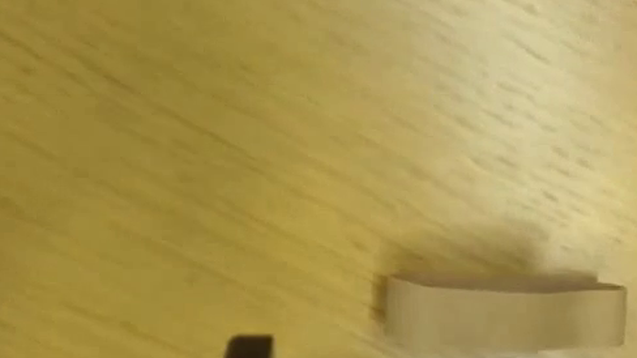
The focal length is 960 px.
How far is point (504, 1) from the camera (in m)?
0.219
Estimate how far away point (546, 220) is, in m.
0.226
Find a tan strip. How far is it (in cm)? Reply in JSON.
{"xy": [509, 312], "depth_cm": 21.1}
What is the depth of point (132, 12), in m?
0.207
